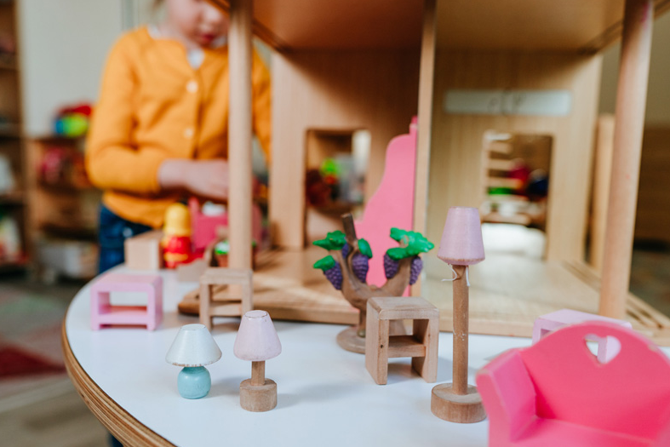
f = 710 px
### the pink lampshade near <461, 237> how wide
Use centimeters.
2.5cm.

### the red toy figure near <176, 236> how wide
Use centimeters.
3.0cm.

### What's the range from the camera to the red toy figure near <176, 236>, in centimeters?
74.4cm.

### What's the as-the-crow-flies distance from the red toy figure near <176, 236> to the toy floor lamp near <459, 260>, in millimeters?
401mm.

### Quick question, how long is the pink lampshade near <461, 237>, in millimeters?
35mm.

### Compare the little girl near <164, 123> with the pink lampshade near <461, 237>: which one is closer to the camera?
The pink lampshade.

